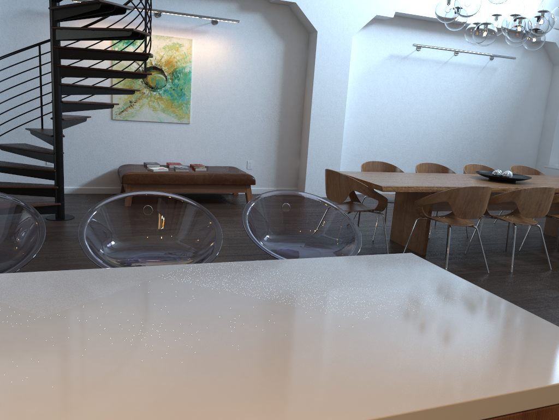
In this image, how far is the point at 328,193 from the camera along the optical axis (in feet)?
16.0

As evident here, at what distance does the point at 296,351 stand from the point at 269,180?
6826mm

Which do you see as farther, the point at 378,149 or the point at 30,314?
the point at 378,149

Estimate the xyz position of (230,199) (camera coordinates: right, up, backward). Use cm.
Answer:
(-74, 16, -723)

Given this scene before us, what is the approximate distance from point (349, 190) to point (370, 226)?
1.66 metres

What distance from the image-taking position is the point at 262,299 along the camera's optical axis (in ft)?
4.51

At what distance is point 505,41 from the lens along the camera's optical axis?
29.2 feet

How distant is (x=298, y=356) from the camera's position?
1075mm

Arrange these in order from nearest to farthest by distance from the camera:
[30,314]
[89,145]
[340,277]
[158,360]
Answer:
[158,360] → [30,314] → [340,277] → [89,145]

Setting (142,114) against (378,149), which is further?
(378,149)

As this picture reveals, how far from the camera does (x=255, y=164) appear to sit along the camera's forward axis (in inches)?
304

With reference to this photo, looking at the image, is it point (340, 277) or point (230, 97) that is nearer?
point (340, 277)

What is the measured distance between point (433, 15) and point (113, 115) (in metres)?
5.32

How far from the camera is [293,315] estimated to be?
129 cm

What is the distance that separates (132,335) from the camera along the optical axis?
1.12 meters

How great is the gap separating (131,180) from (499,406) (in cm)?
579

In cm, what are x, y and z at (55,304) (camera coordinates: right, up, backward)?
(-58, -24, -125)

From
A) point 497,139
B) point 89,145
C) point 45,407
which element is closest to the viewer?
point 45,407

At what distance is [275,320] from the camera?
1.25m

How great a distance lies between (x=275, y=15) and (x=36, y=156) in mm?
4009

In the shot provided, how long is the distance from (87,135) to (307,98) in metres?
3.33

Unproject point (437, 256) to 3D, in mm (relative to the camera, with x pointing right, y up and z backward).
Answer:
(1632, -482, -4999)

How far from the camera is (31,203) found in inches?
209
